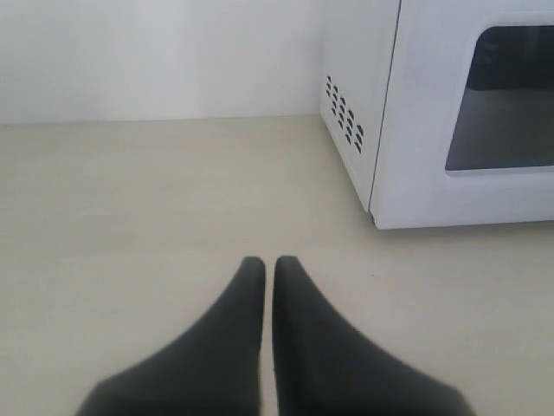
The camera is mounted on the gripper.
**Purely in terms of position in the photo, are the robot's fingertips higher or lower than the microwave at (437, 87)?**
lower

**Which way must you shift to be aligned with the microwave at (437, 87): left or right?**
right

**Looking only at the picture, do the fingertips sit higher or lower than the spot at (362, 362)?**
higher

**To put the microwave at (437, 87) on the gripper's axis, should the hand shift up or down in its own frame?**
up

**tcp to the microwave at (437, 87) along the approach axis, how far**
about 8.7in

